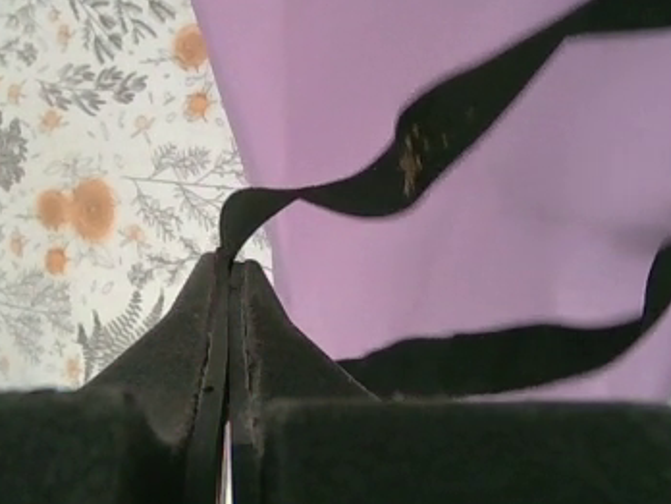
Query: How far off is the surface at column 151, row 180 from the surface at column 521, row 147? I need it in millimeters. A rough figure will do.
Result: 260 mm
Query: How long would a straight line from the surface at column 282, row 362 to the surface at column 189, row 369 be? I need it in millimeters. A rough figure will do.
Result: 11 mm
Query: Which lies at the greater depth: the surface at column 282, row 362 or the surface at column 643, row 111?
Result: the surface at column 643, row 111
Query: Please estimate how far the surface at column 643, row 111 lies from the surface at column 419, row 223. I need it in millimeters. A rough figure will do.
Result: 105 mm
Query: Report the depth value at the surface at column 197, row 89. I need it in millimeters. A rough figure will do.
Result: 475 mm
Query: What's the camera depth reading for the surface at column 521, row 147? I need it in millimeters. A rough figure will do.
Result: 342 mm
Query: What's the range from the camera to the surface at column 419, row 223? I need it in millimeters. A rough figure will do.
Result: 361 mm
Query: Given the surface at column 189, row 369 and the surface at column 151, row 180, return the one closer to the camera.
Result: the surface at column 189, row 369
